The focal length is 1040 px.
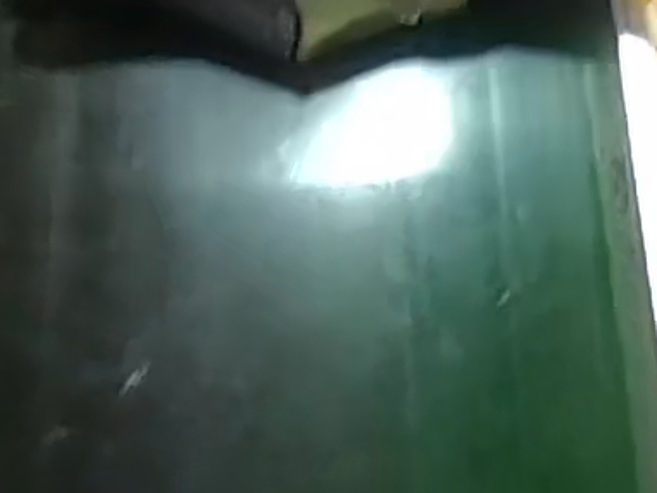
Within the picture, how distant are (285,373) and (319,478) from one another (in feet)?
0.202

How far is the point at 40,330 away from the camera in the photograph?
0.636 meters

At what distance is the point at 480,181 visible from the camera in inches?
24.92

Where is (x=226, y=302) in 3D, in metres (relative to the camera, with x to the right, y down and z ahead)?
(-0.057, 0.032, 0.621)

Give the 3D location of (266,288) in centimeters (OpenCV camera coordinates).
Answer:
(-3.5, 2.4, 62.3)

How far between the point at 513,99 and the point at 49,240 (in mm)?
292

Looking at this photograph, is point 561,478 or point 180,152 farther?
point 180,152

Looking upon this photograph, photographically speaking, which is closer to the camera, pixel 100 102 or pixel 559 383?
pixel 559 383

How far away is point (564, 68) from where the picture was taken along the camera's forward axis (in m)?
0.639

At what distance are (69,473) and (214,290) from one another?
0.124 m

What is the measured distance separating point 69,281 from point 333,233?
15.5 centimetres

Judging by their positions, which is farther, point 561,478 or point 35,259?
point 35,259

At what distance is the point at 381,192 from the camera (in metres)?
0.637

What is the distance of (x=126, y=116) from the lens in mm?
658

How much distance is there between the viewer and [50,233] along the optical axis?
64.8 centimetres

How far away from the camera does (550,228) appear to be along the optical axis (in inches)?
24.43

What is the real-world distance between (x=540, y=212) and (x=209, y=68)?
0.226 m

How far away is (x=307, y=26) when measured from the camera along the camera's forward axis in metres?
0.613

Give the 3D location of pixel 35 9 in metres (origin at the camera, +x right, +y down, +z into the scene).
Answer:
(-0.174, -0.144, 0.647)

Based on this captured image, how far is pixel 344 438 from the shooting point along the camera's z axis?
0.598 meters

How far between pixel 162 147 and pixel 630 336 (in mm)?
302
